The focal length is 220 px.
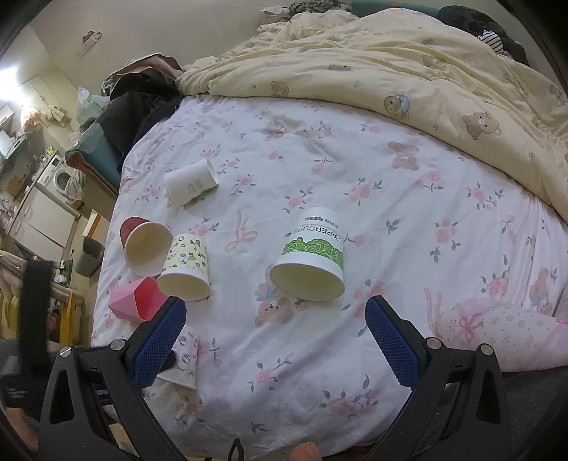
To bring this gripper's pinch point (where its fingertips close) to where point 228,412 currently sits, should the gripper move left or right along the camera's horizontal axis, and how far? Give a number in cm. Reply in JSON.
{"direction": "left", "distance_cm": 5.0}

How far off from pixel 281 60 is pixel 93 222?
2079 millimetres

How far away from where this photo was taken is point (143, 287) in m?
0.247

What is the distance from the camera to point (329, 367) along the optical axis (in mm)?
172

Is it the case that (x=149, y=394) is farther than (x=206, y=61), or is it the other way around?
(x=206, y=61)

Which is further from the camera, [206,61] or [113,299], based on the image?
[206,61]

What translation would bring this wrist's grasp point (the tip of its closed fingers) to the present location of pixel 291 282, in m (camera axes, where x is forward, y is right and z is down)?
(0.082, 0.015, 0.009)

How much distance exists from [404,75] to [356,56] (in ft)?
0.489

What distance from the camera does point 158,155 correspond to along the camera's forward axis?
513 mm

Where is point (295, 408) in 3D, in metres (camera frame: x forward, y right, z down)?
(0.161, 0.019, 0.166)

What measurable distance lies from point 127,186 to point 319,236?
54.5 centimetres

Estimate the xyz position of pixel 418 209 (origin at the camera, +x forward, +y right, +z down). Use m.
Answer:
(0.222, 0.173, -0.032)

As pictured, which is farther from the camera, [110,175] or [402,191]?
[110,175]

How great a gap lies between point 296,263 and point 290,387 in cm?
12.3

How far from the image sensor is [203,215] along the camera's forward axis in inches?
13.74

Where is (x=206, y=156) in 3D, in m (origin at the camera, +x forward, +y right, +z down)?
(0.442, -0.151, -0.176)

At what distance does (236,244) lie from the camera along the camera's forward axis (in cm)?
29.8

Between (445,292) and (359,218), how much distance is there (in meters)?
0.136

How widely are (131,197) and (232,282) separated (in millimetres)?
383

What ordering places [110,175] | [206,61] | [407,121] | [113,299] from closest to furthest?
[113,299] → [407,121] → [110,175] → [206,61]

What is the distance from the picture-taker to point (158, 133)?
598mm

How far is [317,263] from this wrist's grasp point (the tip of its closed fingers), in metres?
0.059

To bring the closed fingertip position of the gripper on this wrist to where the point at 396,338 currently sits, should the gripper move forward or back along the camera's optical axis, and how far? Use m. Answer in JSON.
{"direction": "back", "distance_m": 0.056}

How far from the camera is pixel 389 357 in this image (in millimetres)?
77

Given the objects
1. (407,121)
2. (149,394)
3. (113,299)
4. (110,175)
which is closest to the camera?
(149,394)

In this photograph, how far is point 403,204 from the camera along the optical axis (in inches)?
9.21

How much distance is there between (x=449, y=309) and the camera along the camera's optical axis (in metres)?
0.150
